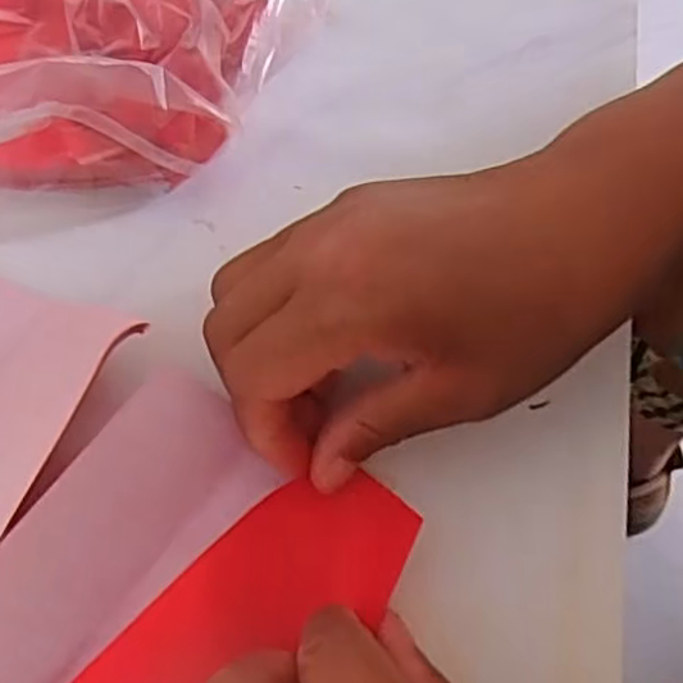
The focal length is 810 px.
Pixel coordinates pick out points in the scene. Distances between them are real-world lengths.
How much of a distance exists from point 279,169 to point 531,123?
0.362ft

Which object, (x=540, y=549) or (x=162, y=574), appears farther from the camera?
(x=540, y=549)

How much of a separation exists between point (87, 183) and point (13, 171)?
1.23 inches

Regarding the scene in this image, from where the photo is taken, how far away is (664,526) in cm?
74.9

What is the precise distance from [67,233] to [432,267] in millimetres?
161

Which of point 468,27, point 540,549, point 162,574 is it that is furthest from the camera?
point 468,27

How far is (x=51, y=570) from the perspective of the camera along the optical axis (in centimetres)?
22.2

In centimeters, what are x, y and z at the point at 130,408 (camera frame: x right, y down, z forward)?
(-6.6, 2.0, 24.7)

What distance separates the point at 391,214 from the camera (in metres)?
0.23

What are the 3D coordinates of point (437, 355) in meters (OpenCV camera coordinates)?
(0.025, 0.003, 0.233)

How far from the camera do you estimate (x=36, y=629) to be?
0.713 feet

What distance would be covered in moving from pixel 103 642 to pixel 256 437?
0.231 ft

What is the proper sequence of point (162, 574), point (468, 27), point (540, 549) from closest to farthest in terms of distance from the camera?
1. point (162, 574)
2. point (540, 549)
3. point (468, 27)

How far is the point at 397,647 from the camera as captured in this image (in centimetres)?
23.6

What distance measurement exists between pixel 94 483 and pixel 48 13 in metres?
0.23

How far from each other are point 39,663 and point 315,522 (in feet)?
0.29

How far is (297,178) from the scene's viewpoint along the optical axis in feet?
1.09

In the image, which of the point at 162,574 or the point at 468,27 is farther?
the point at 468,27

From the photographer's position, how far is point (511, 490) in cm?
28.4

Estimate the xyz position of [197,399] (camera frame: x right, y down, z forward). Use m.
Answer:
(-0.048, 0.018, 0.266)

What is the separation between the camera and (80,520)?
0.23m

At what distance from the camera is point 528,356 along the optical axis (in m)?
0.24
